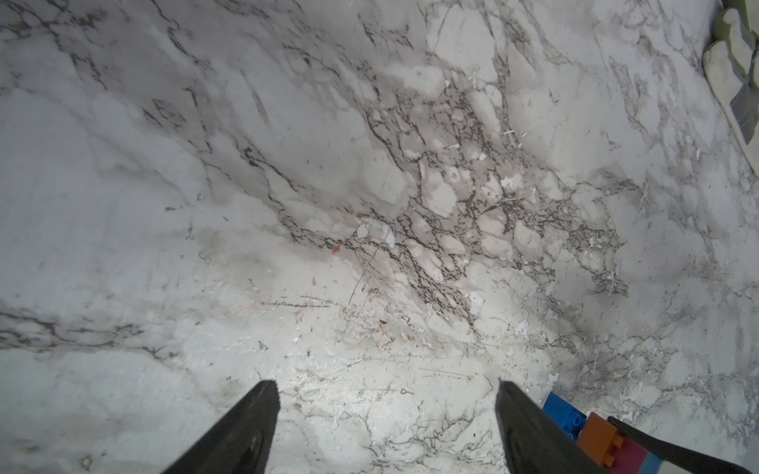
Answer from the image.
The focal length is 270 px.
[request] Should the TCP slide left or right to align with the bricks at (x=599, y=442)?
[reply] Right.
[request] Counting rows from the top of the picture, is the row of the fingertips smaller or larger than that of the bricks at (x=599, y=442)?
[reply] Smaller.
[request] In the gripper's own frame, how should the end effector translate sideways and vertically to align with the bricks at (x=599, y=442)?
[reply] 6.7 inches to the right, then 5.4 inches down.
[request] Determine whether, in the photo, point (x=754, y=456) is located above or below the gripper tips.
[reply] Below.
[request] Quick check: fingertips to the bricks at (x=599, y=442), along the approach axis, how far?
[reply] 2.3 inches.
